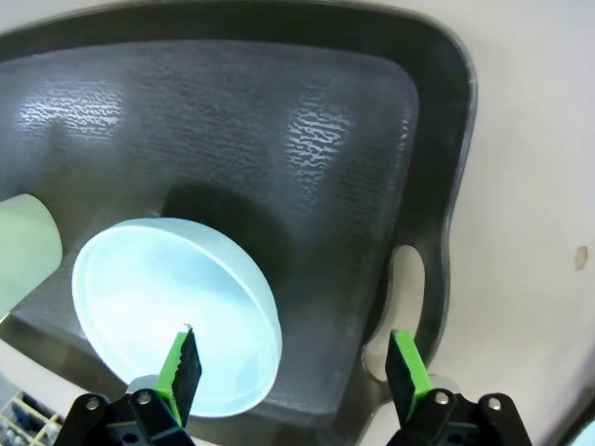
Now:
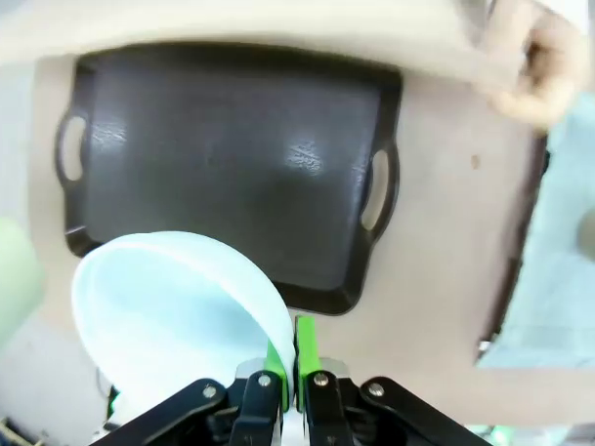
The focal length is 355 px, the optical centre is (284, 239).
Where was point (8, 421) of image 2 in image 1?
[24, 395]
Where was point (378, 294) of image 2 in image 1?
[385, 432]
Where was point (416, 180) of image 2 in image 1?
[475, 289]
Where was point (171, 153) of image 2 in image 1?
[56, 221]
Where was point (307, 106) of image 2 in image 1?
[258, 144]
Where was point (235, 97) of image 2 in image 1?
[126, 126]
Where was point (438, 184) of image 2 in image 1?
[511, 297]
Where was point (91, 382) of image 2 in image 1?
hidden
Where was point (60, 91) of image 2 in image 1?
out of view
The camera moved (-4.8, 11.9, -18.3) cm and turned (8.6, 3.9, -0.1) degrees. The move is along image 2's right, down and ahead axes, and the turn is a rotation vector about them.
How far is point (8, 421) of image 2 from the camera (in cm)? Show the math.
In image 1: (24, 395)
Lens distortion: too large to triangulate
Estimated depth ~ 218.9 cm
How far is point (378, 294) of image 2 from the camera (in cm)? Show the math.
In image 1: (385, 432)
Lens distortion: too large to triangulate
Estimated depth ~ 40.0 cm
